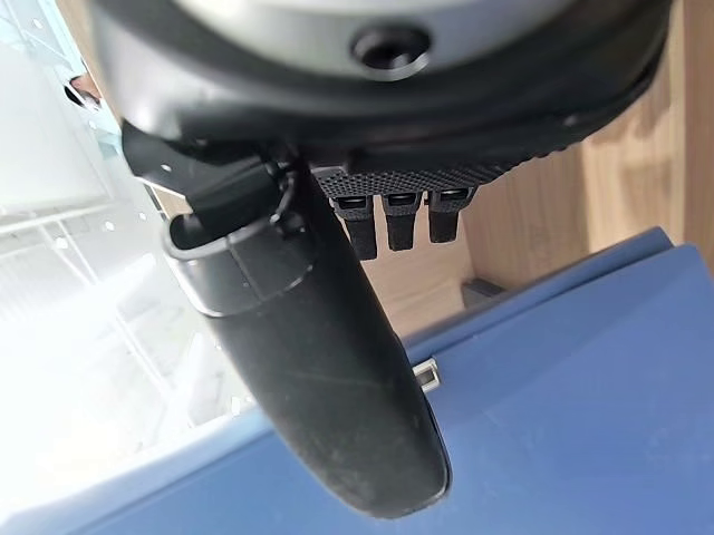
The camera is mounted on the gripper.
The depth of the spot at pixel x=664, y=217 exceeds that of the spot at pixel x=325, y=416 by 25 centimetres.
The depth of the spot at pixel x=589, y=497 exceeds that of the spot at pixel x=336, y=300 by 8 centimetres.
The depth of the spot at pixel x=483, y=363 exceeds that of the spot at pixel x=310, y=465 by 6 centimetres.
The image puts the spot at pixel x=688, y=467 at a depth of 15 centimetres.
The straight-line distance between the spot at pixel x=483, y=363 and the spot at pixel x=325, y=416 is 9 centimetres.
